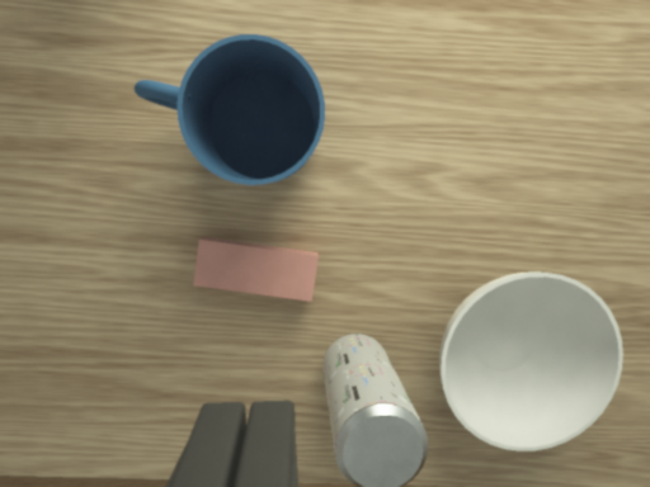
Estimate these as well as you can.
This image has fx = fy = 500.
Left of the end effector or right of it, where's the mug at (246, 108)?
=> Left.
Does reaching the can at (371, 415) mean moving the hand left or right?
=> Right.
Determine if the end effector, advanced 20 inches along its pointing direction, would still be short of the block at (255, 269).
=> No.
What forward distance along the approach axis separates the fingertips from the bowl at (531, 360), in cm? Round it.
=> 29 centimeters.
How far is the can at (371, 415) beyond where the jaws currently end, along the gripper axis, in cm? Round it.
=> 16 centimeters.
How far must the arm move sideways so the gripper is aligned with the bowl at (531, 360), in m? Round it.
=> Right: 0.20 meters.
